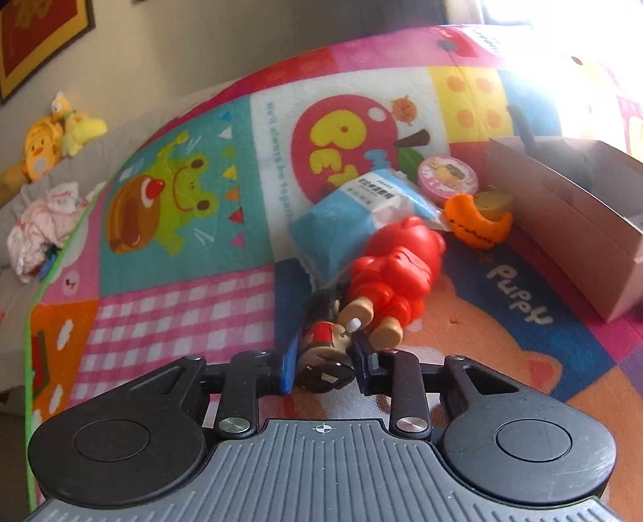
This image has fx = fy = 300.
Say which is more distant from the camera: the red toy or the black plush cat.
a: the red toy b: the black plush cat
b
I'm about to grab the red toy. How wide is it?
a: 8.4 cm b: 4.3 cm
b
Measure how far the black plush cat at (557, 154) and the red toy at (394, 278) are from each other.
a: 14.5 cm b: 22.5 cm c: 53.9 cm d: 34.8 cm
b
